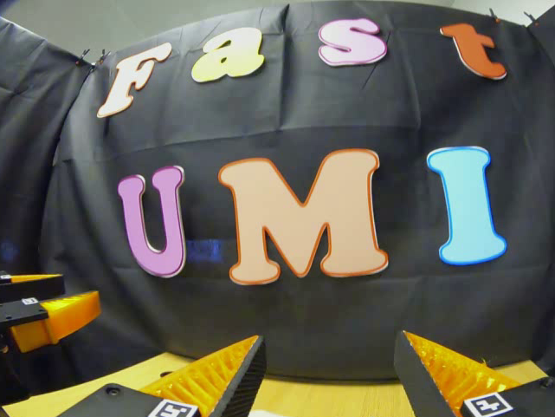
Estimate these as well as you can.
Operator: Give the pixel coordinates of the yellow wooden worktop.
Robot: (325, 401)
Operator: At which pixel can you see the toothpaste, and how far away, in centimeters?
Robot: Not in this picture.
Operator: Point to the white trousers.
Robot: No white trousers in view.
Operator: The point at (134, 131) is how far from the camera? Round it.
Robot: 79 centimeters.
